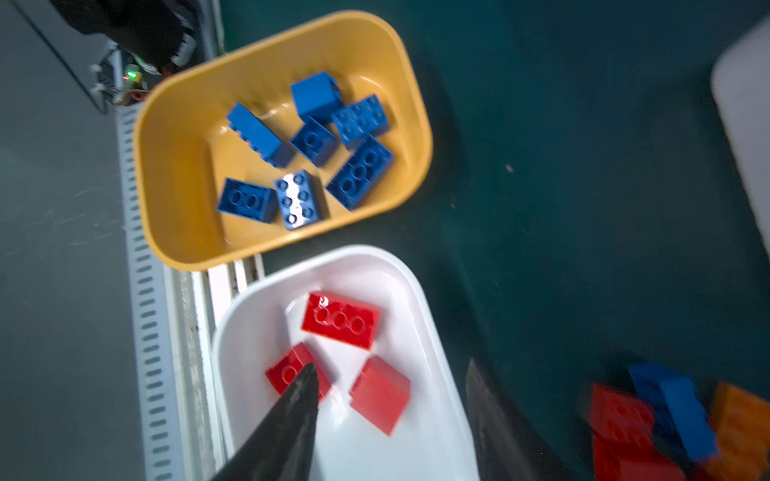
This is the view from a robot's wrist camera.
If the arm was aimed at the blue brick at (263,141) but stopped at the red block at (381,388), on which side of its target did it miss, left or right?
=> Right.
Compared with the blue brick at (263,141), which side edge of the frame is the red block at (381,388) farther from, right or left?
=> Left.
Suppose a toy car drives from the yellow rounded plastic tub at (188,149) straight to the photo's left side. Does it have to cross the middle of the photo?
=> No.
